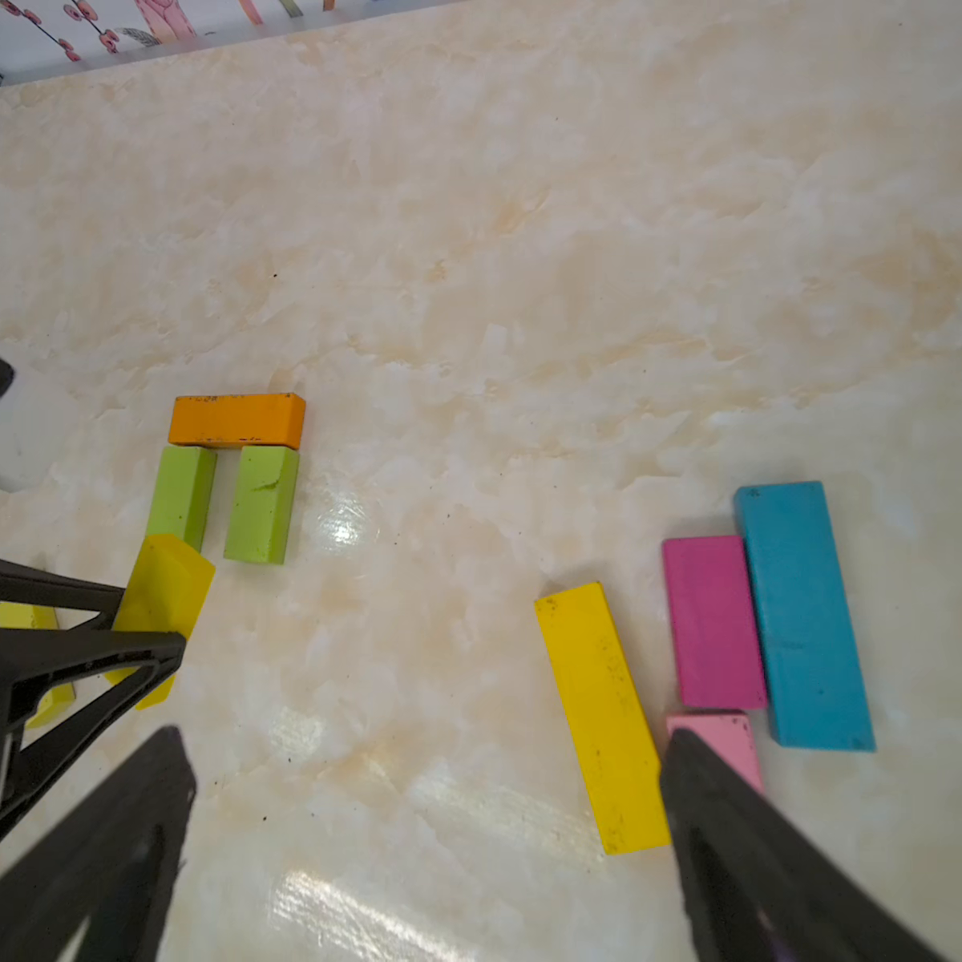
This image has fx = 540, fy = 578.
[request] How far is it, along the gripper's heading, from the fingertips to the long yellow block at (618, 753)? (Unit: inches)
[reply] Ignoring sideways offset, the long yellow block at (618, 753) is ahead of the fingertips along the tool axis by 3.2 inches.
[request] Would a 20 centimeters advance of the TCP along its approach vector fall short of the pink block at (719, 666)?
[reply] No
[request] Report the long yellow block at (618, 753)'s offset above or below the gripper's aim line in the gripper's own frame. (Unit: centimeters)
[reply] The gripper's vertical error to the long yellow block at (618, 753), expressed in its own frame, is 10.2 centimeters down.
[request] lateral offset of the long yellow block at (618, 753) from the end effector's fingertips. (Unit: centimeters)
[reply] Seen from the wrist camera, the long yellow block at (618, 753) is offset from the fingertips by 7.1 centimeters right.
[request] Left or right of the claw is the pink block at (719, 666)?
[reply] The side of the gripper that the pink block at (719, 666) is on is the right.
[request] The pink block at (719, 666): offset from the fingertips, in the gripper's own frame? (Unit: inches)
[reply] The hand-frame displacement from the fingertips to the pink block at (719, 666) is 4.3 inches right, 2.8 inches down and 3.6 inches forward.
